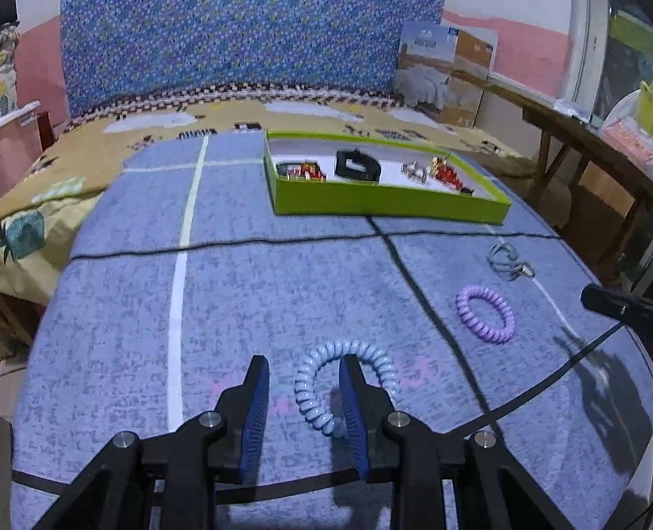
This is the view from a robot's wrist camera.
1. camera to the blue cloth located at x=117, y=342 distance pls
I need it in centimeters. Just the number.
12.5
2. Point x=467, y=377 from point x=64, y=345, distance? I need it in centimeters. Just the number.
23.6
